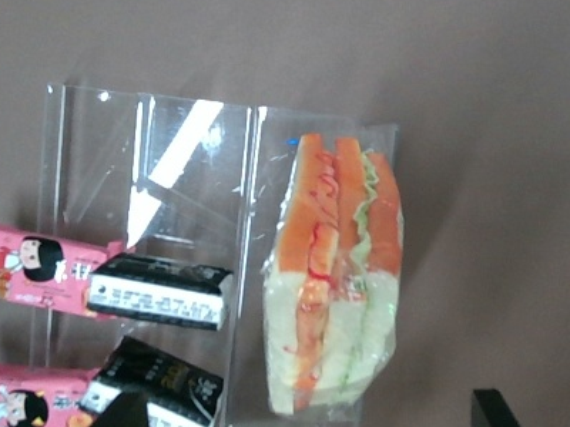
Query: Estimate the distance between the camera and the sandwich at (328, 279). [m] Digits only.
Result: 0.202
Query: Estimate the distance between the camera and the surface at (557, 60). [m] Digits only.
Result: 0.419
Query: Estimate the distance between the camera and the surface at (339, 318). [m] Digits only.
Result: 0.210
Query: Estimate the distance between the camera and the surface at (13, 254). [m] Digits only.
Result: 0.396
